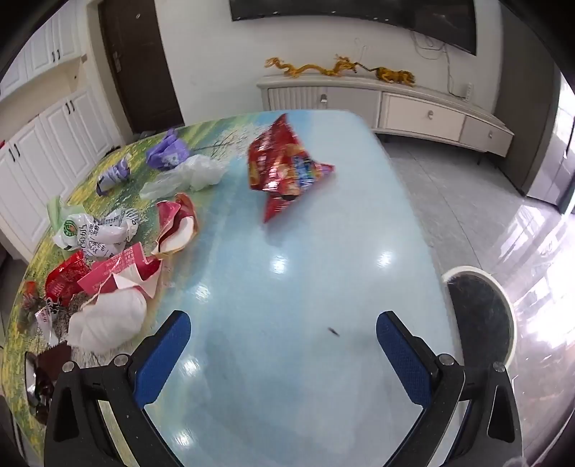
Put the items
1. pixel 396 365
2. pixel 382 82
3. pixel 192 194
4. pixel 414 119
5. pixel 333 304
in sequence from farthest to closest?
pixel 414 119 > pixel 382 82 > pixel 192 194 > pixel 333 304 > pixel 396 365

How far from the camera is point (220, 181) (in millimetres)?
216

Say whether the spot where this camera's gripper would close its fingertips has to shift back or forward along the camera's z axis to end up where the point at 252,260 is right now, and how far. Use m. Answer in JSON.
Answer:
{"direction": "forward", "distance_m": 0.030}

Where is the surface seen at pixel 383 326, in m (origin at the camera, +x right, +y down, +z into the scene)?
(0.052, 0.040, 0.103)

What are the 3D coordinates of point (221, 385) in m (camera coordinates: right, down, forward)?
(-0.037, 0.081, 0.110)

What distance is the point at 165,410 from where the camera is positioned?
0.10 metres

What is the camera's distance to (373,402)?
9.6 cm

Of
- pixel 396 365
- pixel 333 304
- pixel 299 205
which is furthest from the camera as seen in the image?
pixel 299 205

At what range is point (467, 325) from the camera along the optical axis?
1.022 feet

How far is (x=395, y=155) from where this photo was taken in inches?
41.02

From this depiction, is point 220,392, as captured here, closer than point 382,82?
Yes

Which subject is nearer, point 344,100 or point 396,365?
point 396,365

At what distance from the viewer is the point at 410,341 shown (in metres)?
0.08

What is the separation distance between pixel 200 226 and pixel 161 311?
80 mm

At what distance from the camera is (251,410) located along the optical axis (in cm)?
10.1

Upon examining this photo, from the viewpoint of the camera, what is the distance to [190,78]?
3.404 feet

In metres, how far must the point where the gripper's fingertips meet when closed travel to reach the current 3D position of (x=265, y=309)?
0.01

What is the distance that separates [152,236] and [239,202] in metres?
0.09

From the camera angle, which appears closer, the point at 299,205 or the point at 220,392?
the point at 220,392

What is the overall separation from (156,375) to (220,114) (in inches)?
64.43

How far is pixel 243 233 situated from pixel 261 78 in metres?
1.10

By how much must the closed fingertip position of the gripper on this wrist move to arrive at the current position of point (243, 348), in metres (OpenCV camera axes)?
(-0.026, 0.023, -0.006)

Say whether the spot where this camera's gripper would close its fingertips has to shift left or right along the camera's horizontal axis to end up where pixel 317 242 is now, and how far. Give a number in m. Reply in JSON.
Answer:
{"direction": "right", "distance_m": 0.024}

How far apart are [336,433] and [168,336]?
0.10 m

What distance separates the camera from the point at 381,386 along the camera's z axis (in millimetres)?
101

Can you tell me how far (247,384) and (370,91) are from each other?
4.312 ft

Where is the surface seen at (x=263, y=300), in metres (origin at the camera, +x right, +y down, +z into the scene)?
(-0.014, 0.033, 0.141)
